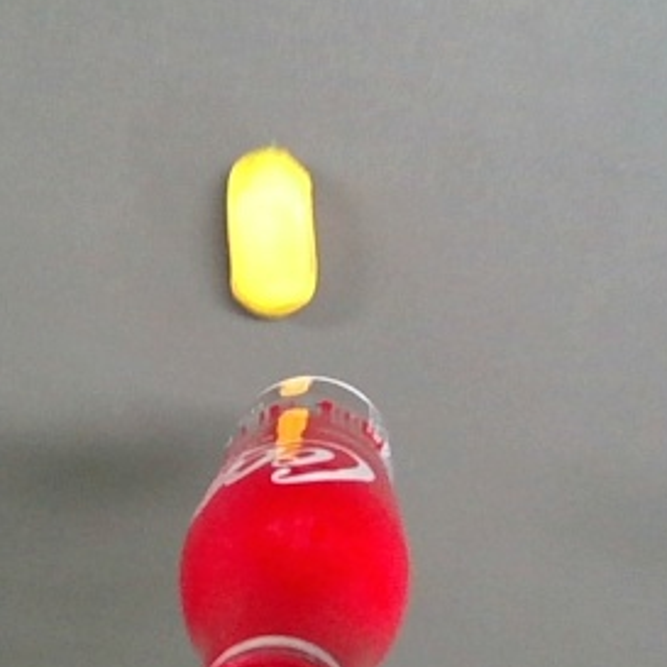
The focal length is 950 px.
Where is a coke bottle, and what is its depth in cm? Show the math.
Position in the image: (296, 550)
Endpoints: (186, 619), (399, 619)
Apparent span = 399 − 186 = 213 px
Actual span ≈ 4.2 cm
Depth = focal length × actual span ÷ apparent span = 950 × 4.2 ÷ 213 = 18.7 cm
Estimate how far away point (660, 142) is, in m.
0.497
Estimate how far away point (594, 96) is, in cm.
48.9
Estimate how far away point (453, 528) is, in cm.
55.1
